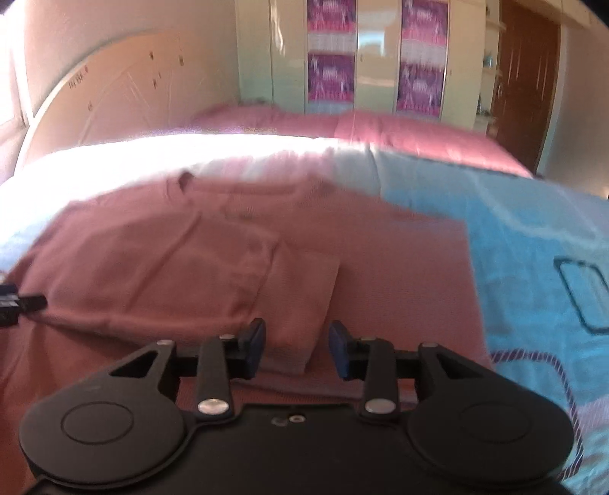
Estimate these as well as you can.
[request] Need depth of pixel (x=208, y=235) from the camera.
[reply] approximately 10.9 in
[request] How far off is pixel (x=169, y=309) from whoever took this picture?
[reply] approximately 8.3 in
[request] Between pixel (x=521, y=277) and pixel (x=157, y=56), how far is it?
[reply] approximately 70.0 in
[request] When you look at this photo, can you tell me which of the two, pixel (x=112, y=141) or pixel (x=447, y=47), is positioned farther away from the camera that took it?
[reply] pixel (x=447, y=47)
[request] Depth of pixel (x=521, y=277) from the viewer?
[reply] approximately 8.9 in
